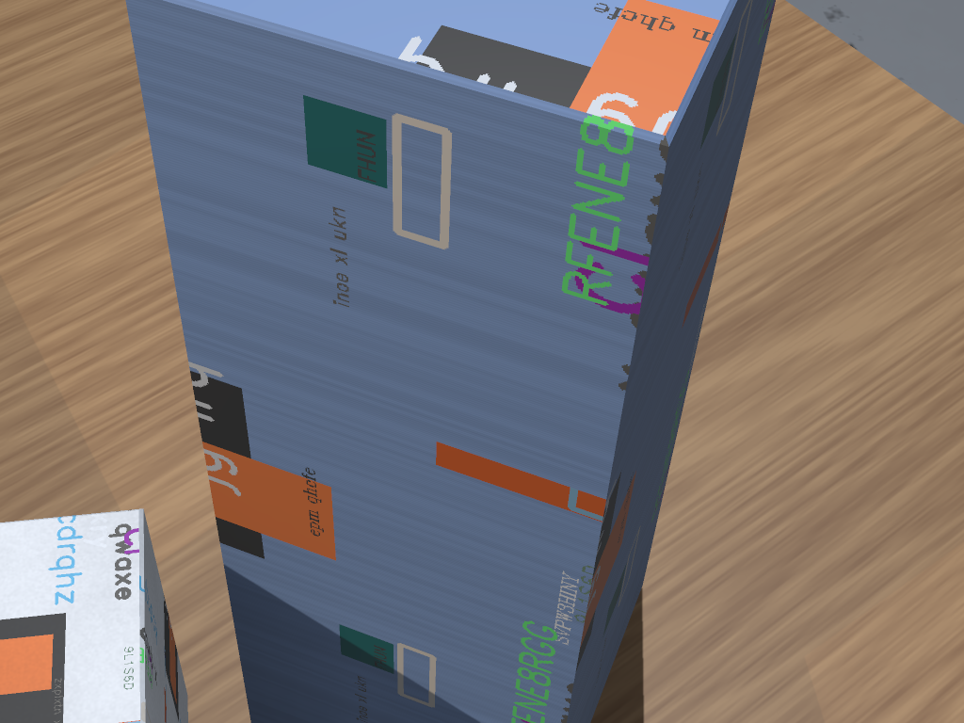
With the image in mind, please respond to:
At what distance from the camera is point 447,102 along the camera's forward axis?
188 millimetres

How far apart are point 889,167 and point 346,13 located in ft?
1.075

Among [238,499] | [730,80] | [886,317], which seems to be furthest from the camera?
[886,317]

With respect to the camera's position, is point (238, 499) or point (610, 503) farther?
point (238, 499)

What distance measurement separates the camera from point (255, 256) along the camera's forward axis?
225 millimetres

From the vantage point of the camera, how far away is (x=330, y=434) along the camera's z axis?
0.829 feet

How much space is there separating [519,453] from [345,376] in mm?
29

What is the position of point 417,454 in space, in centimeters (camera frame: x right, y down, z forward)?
(-1.0, 1.5, 24.7)

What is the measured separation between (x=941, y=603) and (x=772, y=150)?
0.166 meters

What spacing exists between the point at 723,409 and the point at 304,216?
22.8 cm

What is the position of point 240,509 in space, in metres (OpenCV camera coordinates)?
(-0.044, 0.027, 0.283)

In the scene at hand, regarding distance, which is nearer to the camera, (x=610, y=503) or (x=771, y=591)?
(x=610, y=503)

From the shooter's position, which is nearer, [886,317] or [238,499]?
[238,499]

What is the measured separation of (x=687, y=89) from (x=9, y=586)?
6.66 inches

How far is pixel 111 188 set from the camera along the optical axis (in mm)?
466

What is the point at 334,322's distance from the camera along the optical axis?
230 mm

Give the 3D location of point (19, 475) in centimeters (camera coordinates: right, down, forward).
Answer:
(-12.0, 3.0, 39.8)

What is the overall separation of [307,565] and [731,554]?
14.1 centimetres

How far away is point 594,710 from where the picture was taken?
35.9cm

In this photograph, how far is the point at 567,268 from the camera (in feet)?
0.663

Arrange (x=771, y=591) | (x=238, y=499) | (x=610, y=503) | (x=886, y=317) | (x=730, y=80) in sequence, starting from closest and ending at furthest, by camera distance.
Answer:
(x=730, y=80)
(x=610, y=503)
(x=238, y=499)
(x=771, y=591)
(x=886, y=317)

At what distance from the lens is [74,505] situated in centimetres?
39.3

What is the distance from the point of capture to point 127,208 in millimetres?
461
